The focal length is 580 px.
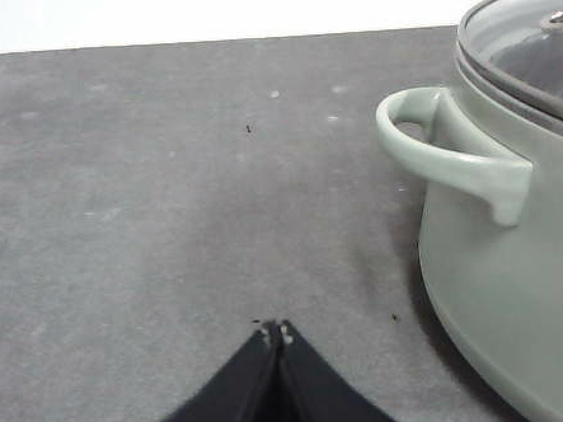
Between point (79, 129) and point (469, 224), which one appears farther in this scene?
point (79, 129)

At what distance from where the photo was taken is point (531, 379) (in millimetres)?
210

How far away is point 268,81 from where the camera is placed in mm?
609

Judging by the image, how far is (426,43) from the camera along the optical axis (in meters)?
0.69

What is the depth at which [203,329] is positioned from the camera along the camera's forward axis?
0.30 meters

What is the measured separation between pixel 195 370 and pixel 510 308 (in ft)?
0.48

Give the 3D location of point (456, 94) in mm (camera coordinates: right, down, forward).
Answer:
(69, -46, 229)

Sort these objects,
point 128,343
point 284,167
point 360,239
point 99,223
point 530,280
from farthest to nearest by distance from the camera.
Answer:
point 284,167 → point 99,223 → point 360,239 → point 128,343 → point 530,280

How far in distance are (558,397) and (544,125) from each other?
95 millimetres

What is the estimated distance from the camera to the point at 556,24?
0.28 metres

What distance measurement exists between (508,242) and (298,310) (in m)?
0.14

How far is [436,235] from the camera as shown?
25.6 centimetres

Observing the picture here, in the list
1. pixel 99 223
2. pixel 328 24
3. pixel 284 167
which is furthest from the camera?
pixel 328 24

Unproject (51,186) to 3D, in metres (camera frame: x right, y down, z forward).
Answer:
(-0.174, -0.019, 0.438)

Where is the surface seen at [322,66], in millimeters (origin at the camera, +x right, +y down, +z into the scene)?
(45, -159, 641)

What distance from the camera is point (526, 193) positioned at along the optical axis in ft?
0.62

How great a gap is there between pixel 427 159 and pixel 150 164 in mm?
307

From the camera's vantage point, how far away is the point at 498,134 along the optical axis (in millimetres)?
201

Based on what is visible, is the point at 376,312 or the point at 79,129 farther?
the point at 79,129

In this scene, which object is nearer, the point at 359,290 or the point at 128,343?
the point at 128,343

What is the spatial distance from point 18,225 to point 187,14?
0.43 metres

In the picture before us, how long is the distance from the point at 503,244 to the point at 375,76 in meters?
0.43

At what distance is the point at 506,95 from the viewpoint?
0.20 meters
